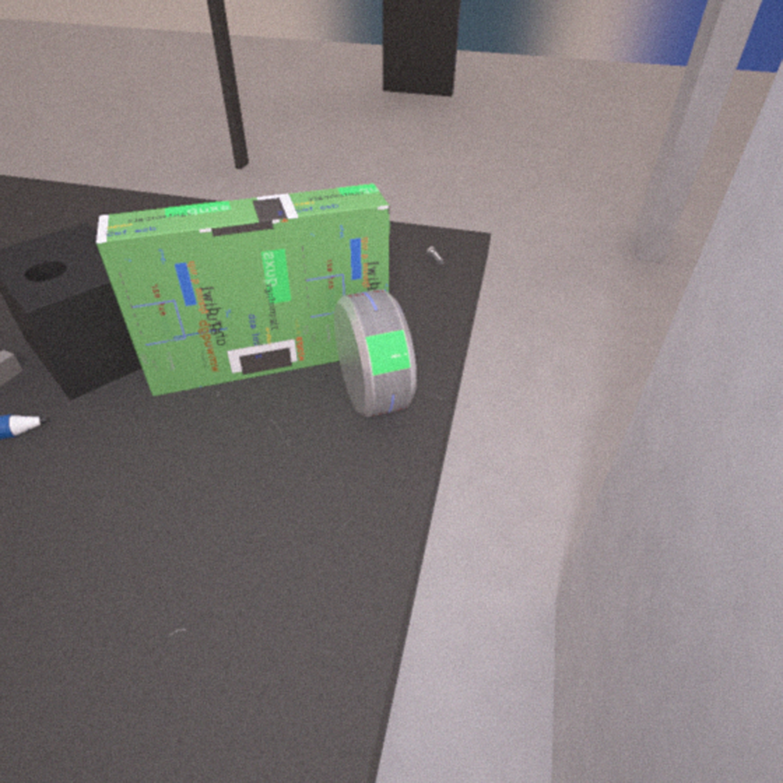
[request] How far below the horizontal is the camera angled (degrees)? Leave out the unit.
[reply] 43
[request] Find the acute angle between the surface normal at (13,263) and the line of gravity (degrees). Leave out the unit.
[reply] 0
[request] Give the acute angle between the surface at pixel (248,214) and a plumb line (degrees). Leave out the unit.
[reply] 89
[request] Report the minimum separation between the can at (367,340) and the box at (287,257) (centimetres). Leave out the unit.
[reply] 0.6
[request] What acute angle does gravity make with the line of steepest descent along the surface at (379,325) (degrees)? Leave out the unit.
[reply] 64
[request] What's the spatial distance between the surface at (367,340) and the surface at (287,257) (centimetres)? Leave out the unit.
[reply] 8.5
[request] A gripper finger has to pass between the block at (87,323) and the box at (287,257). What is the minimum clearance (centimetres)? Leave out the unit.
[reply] 0.4
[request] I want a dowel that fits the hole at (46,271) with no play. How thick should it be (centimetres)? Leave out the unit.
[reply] 2.7
